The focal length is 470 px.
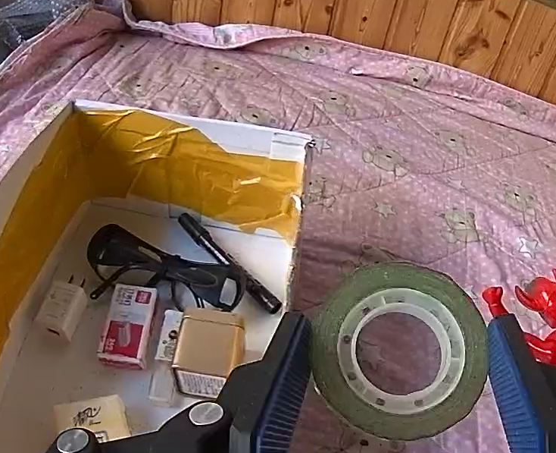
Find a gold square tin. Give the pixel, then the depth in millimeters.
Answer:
[207,350], 317 millimeters

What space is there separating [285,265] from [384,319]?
12.33 inches

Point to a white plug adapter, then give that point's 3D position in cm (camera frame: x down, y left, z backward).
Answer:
(60, 309), at (6.7, 18.3, -35.1)

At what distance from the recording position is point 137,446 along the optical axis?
0.081 meters

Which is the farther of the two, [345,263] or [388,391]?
[345,263]

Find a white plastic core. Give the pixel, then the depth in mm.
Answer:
(399, 352), 121 mm

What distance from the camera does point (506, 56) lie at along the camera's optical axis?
0.644m

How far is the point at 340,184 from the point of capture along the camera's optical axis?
1.730ft

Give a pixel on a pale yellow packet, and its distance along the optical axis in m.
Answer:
(92, 415), 0.289 m

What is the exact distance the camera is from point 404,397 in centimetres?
11.1

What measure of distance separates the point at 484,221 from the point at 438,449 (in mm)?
293

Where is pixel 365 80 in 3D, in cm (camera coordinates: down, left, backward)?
(-23.0, -13.2, -69.9)

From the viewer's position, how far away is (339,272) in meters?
0.438

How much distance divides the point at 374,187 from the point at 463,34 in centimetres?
32.5

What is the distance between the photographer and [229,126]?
0.381m

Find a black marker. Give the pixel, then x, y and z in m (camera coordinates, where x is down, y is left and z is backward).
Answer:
[229,252], at (0.024, 0.047, -0.442)

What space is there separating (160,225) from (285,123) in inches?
9.08

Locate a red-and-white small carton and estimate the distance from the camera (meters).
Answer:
(126, 335), 0.349 meters

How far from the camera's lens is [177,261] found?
40.8 centimetres

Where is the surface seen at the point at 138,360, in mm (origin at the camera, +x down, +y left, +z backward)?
(100, 110, -336)

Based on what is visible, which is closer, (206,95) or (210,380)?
(210,380)

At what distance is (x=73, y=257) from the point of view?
0.409 metres

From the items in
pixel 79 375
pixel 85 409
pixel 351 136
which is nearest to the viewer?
pixel 85 409
